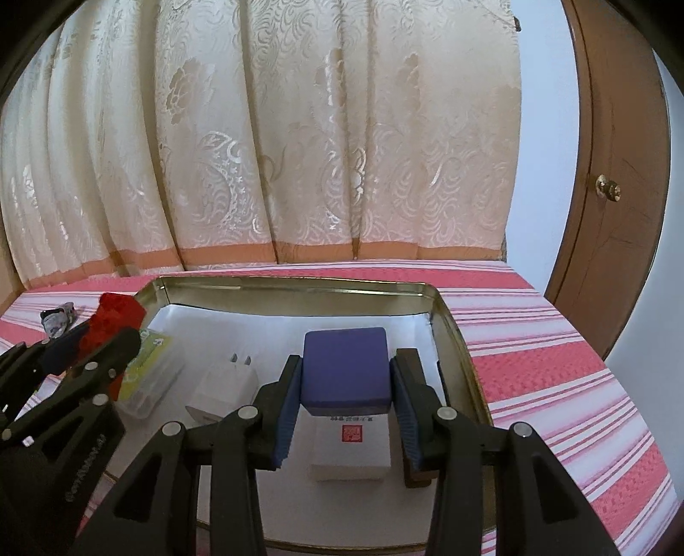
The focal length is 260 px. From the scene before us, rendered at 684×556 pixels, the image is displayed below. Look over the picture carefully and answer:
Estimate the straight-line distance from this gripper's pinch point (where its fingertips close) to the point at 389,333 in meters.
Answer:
0.11

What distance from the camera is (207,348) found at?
0.21m

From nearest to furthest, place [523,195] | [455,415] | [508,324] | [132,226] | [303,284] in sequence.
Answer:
[455,415] → [303,284] → [508,324] → [132,226] → [523,195]

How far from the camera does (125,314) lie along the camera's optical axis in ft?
0.38

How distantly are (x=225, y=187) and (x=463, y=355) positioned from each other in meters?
0.33

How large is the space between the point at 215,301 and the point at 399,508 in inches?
9.49

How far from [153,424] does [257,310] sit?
148 millimetres

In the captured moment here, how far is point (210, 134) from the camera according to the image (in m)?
0.25

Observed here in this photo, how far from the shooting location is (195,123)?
0.24m

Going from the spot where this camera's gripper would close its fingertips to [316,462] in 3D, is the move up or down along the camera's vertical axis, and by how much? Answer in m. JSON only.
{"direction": "down", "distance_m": 0.049}

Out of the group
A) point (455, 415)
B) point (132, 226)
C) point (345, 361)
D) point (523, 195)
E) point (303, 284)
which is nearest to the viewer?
point (455, 415)

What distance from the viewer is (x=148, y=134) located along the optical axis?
9.36 inches

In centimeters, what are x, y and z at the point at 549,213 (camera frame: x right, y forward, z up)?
(44.8, 42.5, 17.8)

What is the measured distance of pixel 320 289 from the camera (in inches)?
9.42

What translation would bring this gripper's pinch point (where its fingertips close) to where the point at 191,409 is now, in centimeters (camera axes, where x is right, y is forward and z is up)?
(-10.2, 1.0, -3.9)

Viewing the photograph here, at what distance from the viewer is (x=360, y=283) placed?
0.773 feet

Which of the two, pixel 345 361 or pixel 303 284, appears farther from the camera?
pixel 303 284

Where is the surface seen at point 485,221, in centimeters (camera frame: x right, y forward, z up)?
(22.0, 35.9, 11.5)

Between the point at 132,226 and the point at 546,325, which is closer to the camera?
the point at 546,325

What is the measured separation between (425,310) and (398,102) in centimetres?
23.9

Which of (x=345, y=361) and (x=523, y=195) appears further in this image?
(x=523, y=195)

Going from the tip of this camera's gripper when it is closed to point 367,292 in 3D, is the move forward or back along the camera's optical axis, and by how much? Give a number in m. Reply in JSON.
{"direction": "forward", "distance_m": 0.109}

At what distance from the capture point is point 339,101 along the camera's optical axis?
0.24 m

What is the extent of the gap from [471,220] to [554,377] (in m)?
0.26

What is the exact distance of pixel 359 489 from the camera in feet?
0.40

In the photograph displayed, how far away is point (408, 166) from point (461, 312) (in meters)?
0.19

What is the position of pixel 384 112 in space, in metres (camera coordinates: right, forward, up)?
(0.045, 0.247, 0.208)
